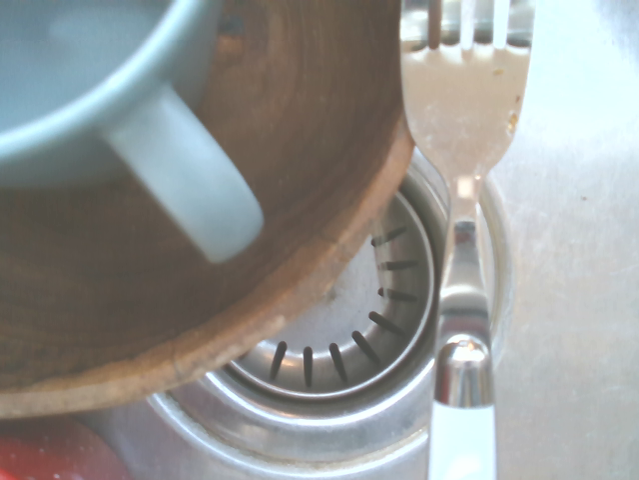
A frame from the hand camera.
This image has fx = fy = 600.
Taking depth into account, the spot at pixel column 583, row 246 and the spot at pixel column 370, row 324 are 7.2 cm apart.
The picture puts the drain strainer at column 369, row 329 at a depth of 19.9 cm.
The estimated distance from the spot at pixel column 534, row 327 to the drain strainer at column 369, row 329 is 5.2 cm.
A straight line from the spot at pixel column 575, row 216 to the spot at pixel column 563, row 169 would be 1.5 cm long.
From the viewpoint of this photo, the spot at pixel column 563, row 169 is 19.4 cm away.
